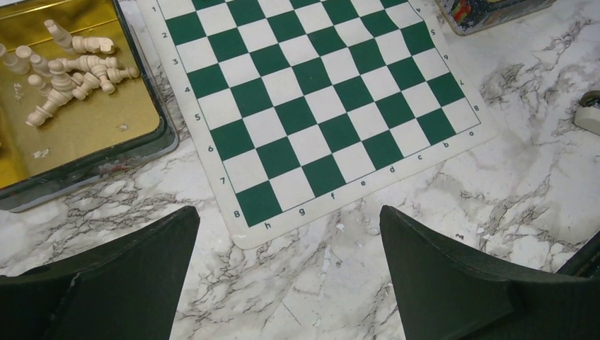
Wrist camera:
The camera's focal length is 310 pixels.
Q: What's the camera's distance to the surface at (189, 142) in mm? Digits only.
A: 323
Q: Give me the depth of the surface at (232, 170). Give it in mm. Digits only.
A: 319
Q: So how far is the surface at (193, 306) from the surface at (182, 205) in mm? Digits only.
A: 97
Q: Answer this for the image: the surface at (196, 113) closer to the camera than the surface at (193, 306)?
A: Nope
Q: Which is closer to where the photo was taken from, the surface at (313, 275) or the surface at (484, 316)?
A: surface at (484, 316)
